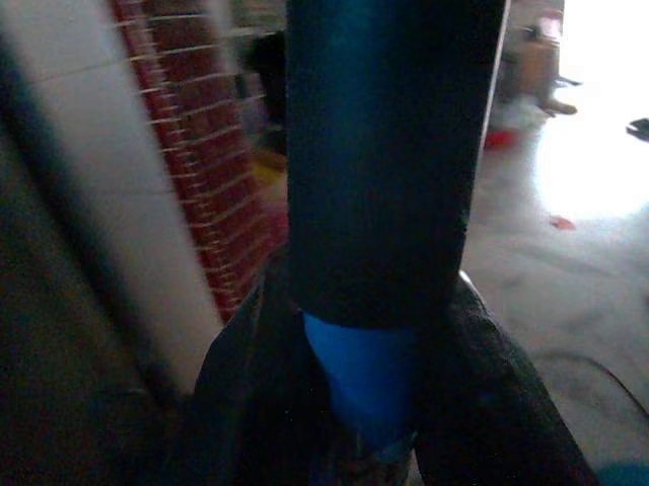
By how much does the camera's distance to pixel (225, 226) exceed its distance to the blue handle @ (360, 376) (millimetres)?
Answer: ~736 millimetres.
what is distance of pixel (201, 243) to the camera
Give it in millimetres.
Answer: ~802 millimetres.
Not the pixel distance, the real one: how far is the blue handle @ (360, 376) from pixel (141, 52) (millimetres)?
Answer: ~727 millimetres.
how much behind pixel (323, 324) is pixel (112, 29)
Give it in millimetres.
Answer: ~577 millimetres.
